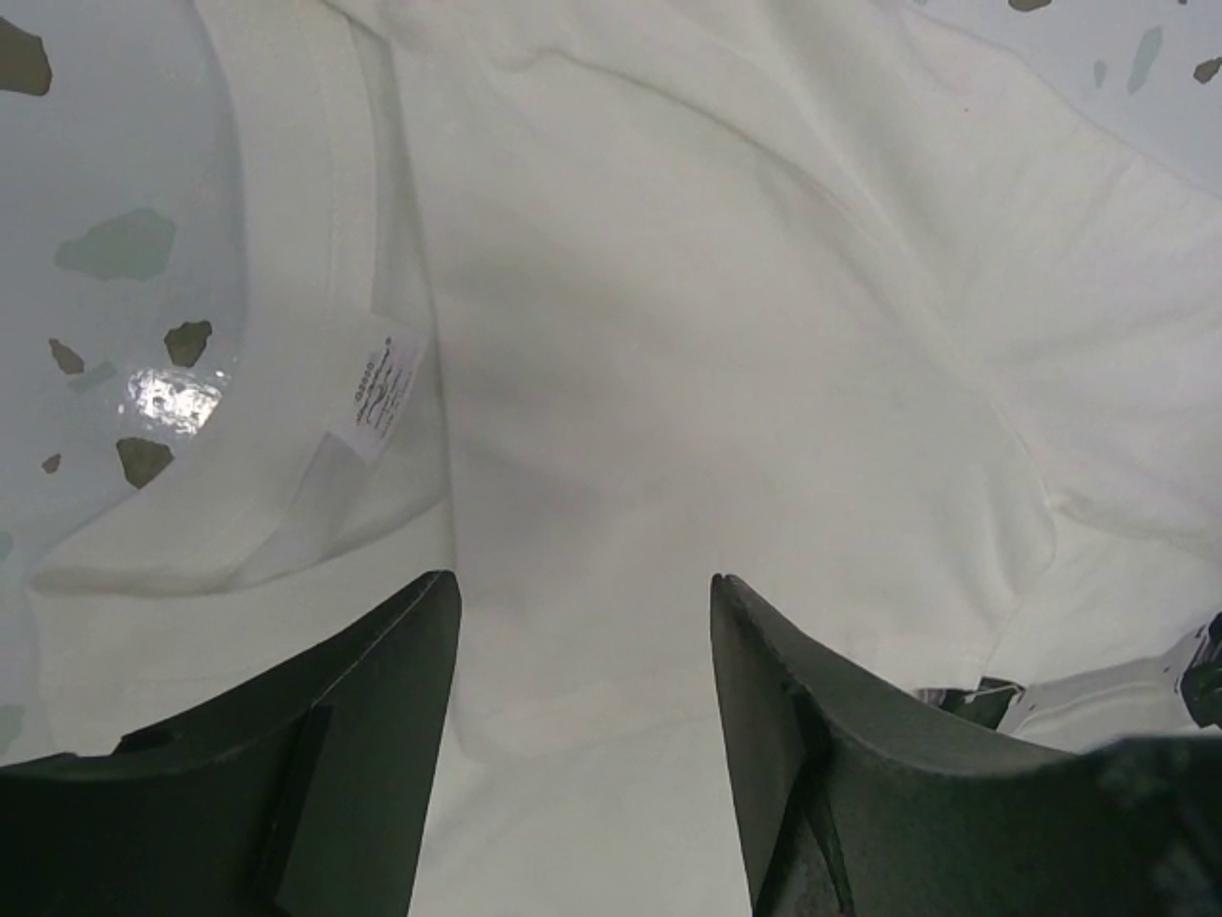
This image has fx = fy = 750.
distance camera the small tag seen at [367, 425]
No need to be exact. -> 19 centimeters
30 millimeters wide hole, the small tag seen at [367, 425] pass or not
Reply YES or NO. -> YES
